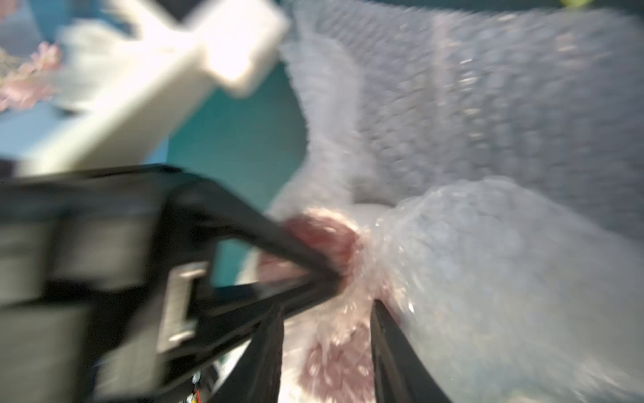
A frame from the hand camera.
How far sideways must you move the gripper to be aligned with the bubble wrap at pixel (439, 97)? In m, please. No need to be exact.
0.07 to the right
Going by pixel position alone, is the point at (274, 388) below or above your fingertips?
below
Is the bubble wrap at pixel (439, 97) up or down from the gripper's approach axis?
up
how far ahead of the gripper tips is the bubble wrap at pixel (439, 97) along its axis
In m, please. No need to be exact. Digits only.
0.08
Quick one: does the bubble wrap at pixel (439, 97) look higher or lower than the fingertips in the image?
higher
